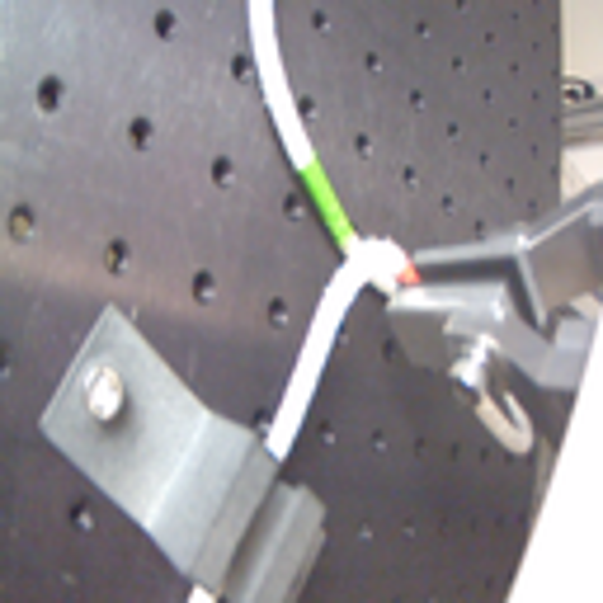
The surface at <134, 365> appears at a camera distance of 0.11 metres.
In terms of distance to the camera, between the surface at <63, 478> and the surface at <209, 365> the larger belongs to the surface at <209, 365>.
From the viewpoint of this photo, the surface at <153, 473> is 0.12 metres away.
